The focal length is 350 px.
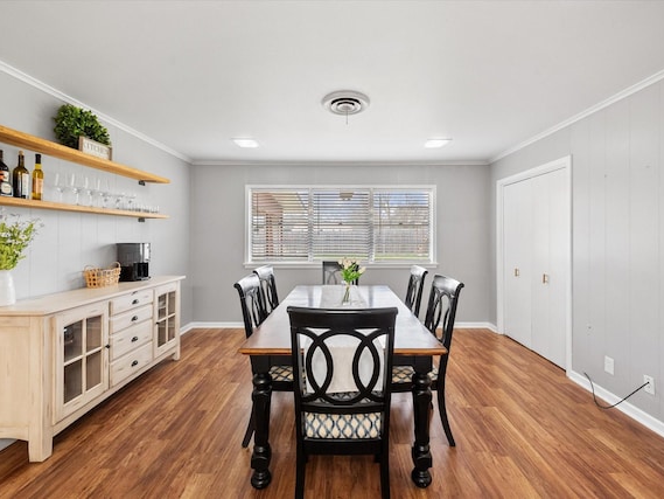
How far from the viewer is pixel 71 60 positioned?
90.4 inches

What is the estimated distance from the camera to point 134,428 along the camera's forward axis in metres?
2.51

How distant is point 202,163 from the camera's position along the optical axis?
521 centimetres

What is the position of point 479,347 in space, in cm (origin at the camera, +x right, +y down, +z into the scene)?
(184, 122, 431)

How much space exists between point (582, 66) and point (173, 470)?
12.0 ft

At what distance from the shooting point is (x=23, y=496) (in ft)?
6.03

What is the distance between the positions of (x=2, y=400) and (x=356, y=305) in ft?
7.63

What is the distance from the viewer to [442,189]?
5.21 meters

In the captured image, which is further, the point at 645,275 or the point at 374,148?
the point at 374,148

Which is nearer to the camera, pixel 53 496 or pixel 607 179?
pixel 53 496

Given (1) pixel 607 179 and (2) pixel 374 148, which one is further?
(2) pixel 374 148

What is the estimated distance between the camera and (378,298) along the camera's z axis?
3.26m

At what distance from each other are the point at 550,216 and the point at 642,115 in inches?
53.5

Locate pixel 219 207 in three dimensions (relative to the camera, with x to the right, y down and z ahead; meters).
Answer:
(-1.69, -0.63, 5.23)

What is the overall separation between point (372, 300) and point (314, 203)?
251cm

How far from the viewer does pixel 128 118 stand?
3414 mm

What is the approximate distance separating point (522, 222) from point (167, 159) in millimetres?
4661

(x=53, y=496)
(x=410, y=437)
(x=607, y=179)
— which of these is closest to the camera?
(x=53, y=496)

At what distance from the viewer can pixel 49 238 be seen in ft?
8.94

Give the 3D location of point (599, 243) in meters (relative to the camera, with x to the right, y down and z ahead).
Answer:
(2.37, -0.05, 3.05)

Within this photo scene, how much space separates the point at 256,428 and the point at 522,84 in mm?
2979

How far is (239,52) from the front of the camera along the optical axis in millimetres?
2167

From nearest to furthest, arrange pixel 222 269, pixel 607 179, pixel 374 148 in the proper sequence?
pixel 607 179 → pixel 374 148 → pixel 222 269
